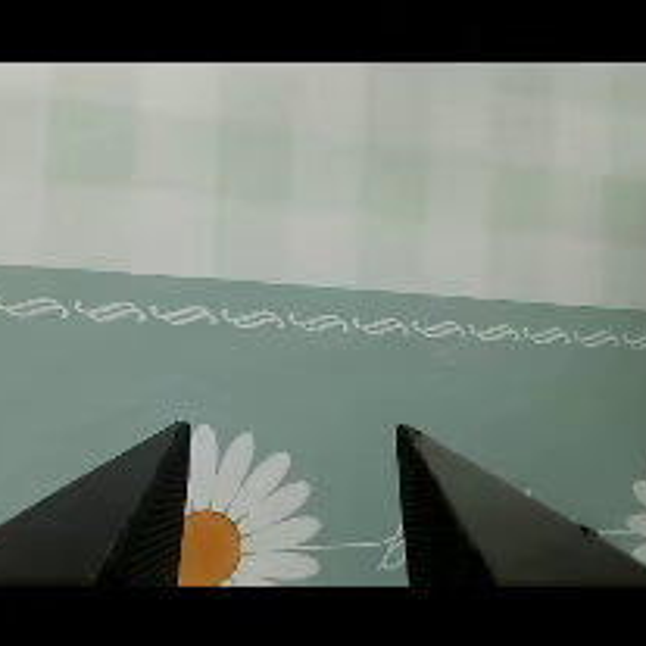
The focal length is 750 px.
How far back from the lens is the point at 273,369?
37.3 cm
need distance the point at 641,372 to the point at 510,166
14.8 cm
Guess how far the point at 201,416 is from the lens.
36.0 cm
Can you tell me which is farther away, the point at 641,372 or the point at 120,282?
The point at 641,372
If I'm looking through this camera, how far away is the point at 294,154?
38.1 cm
the camera and the point at 235,535 more than 80 cm apart?
No
i need the depth for the point at 510,166
42.4 cm
What is the Euclidean distance between the point at 294,154 and the point at 120,282?
10.9 cm
